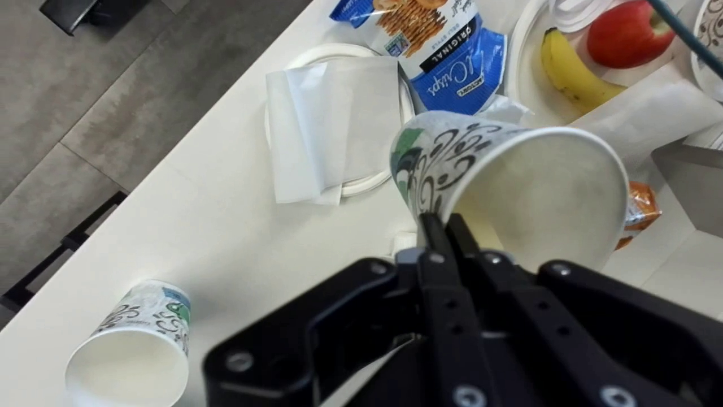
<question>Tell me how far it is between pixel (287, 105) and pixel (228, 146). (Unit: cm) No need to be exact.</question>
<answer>That's roughly 8 centimetres.</answer>
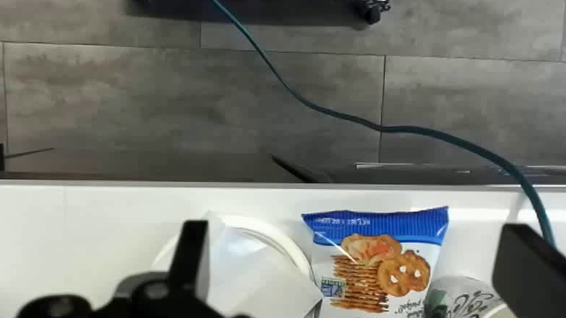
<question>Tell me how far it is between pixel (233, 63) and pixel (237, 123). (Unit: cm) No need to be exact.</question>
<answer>That's roughly 14 centimetres.</answer>
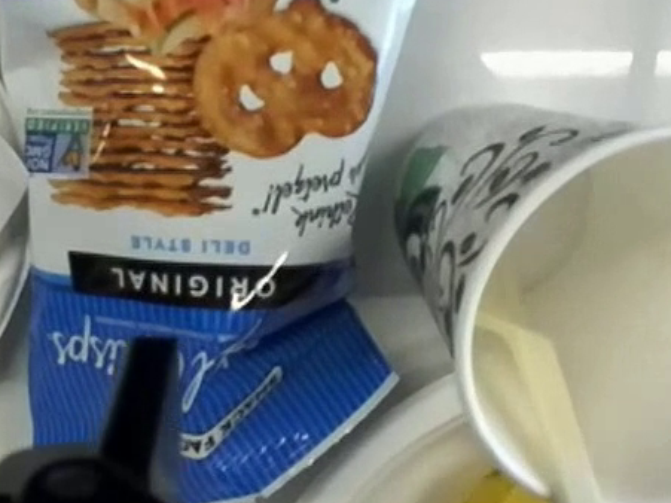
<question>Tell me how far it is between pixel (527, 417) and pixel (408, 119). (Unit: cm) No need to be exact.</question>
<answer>That's roughly 11 centimetres.</answer>
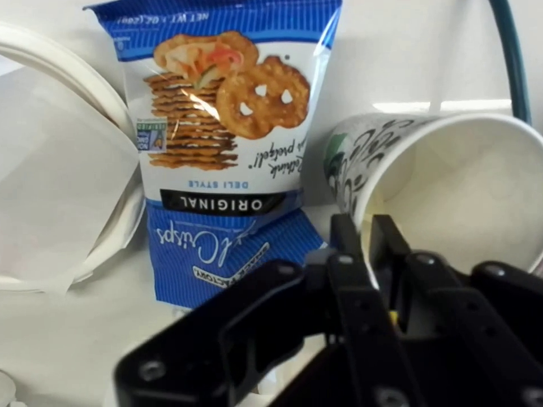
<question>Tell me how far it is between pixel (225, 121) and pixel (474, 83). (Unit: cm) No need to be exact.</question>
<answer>That's roughly 17 centimetres.</answer>
